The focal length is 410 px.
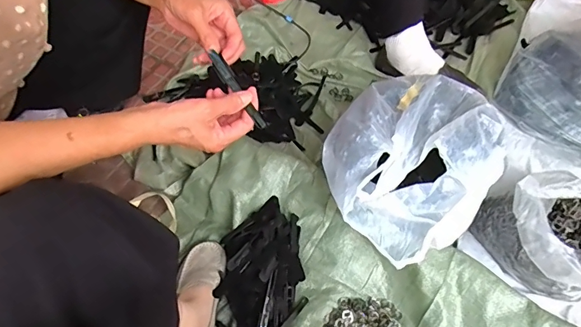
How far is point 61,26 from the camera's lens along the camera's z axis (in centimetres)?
60.0

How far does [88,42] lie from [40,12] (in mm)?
144

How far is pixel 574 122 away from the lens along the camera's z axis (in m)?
0.752

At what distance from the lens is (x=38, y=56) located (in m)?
0.545

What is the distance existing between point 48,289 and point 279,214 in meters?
0.423

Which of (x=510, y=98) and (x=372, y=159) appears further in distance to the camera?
(x=510, y=98)

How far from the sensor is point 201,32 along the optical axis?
509mm

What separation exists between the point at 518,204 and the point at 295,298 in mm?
378

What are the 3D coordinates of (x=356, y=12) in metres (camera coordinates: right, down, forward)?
(0.165, -0.380, 1.028)

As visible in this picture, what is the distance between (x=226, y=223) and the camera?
762 millimetres

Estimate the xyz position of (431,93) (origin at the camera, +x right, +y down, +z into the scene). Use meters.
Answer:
(0.246, -0.123, 0.716)

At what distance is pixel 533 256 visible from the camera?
58.8 cm

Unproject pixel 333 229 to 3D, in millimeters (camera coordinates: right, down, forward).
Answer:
(76, 116, 718)

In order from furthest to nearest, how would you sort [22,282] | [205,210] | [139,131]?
[205,210]
[139,131]
[22,282]

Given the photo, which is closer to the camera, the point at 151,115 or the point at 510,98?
the point at 151,115

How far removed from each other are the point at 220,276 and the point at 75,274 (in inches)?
13.73

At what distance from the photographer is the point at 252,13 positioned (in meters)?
1.025

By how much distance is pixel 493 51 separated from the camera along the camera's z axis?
936 mm

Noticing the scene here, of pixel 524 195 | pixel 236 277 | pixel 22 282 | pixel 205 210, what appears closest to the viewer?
pixel 22 282

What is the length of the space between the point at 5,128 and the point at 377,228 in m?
0.517

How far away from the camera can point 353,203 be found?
657 mm

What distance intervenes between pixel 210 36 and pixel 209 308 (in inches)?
15.81

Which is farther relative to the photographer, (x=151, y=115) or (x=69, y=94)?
(x=69, y=94)
